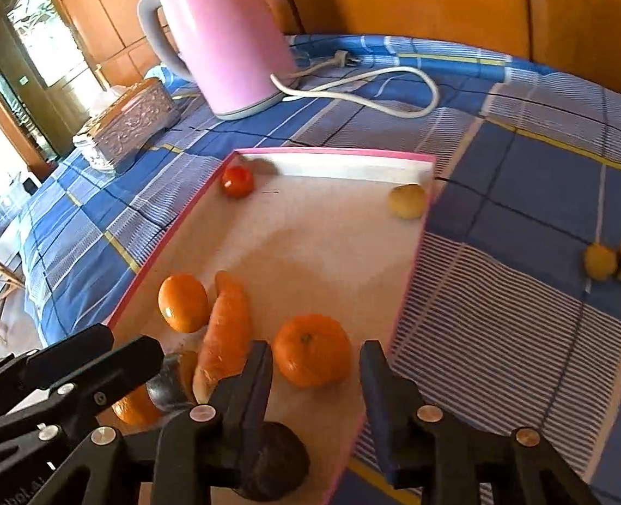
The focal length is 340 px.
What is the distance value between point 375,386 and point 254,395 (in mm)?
34

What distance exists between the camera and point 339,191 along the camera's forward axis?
26.7 centimetres

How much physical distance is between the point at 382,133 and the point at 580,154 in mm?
201

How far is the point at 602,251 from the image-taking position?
0.497 ft

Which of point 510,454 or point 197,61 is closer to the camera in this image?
point 510,454

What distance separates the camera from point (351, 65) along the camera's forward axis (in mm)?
471

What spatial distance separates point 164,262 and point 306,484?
0.19 m

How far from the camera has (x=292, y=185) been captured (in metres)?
0.29

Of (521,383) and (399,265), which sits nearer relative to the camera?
(521,383)

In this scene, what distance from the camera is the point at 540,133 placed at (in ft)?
0.83

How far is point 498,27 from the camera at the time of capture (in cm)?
30.5

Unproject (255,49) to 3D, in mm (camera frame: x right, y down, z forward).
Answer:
(-72, -262, 372)

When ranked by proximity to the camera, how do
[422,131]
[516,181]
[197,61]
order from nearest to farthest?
[516,181]
[422,131]
[197,61]

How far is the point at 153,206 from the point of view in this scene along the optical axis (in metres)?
0.36

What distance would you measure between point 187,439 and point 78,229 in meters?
0.48

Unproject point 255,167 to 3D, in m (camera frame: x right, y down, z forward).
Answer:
(-0.052, -0.081, 0.310)

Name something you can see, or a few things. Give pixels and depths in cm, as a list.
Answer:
- tray [322, 251]: 23.5 cm

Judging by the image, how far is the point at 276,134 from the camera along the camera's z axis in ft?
1.20
